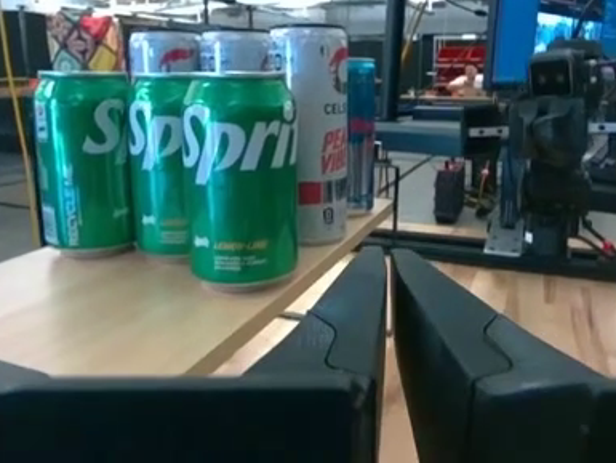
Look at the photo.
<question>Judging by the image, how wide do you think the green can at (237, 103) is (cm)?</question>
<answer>6.2 cm</answer>
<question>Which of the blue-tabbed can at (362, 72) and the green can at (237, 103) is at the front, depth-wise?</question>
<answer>The green can</answer>
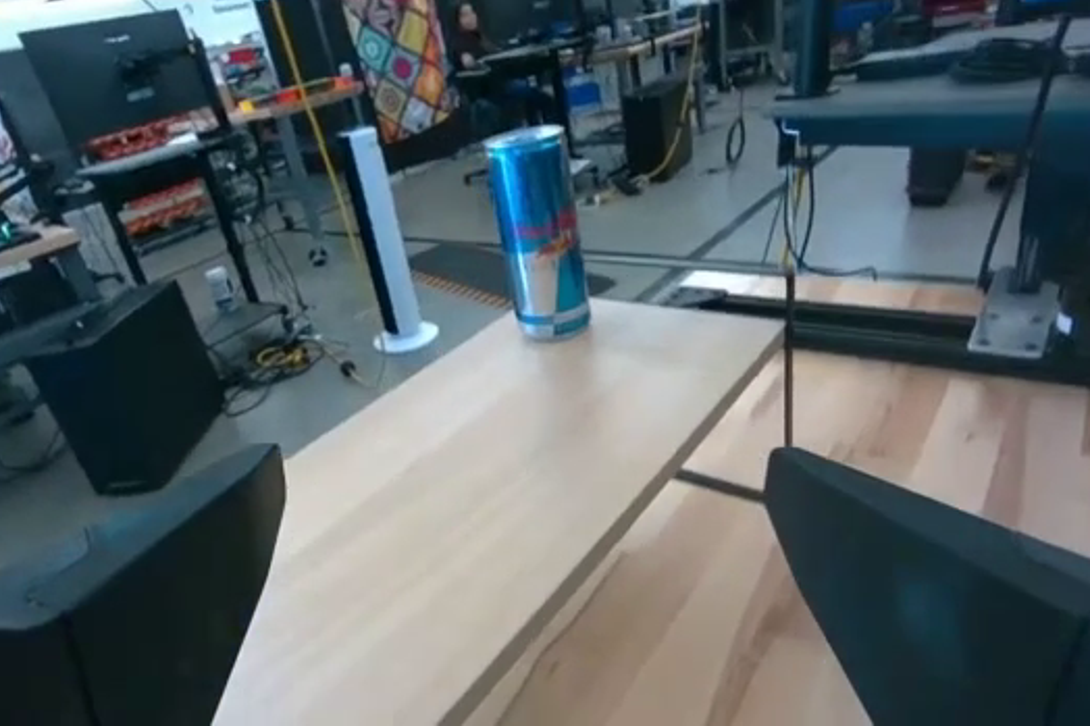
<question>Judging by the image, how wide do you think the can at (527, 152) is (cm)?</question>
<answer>4.9 cm</answer>
